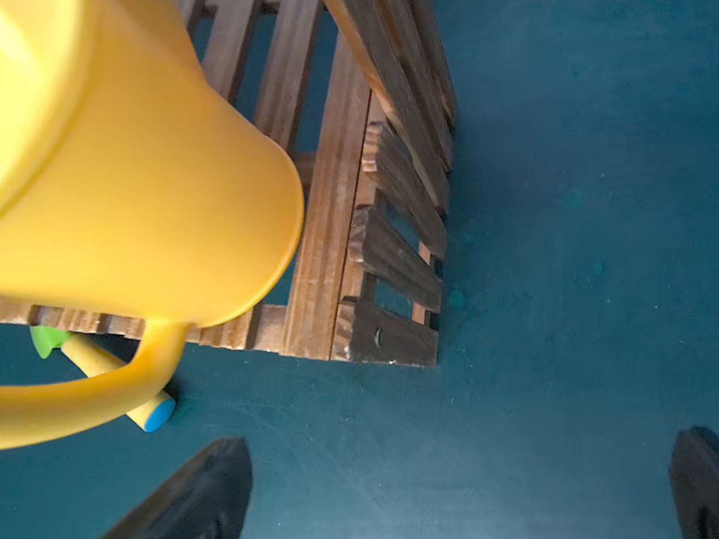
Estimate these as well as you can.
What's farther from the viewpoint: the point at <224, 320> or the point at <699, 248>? point at <699, 248>
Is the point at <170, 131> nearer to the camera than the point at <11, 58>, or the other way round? point at <11, 58>
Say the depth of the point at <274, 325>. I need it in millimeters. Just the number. 216
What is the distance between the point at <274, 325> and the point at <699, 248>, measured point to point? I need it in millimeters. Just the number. 292
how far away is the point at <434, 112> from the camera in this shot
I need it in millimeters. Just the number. 282
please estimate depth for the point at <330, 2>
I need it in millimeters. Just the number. 146
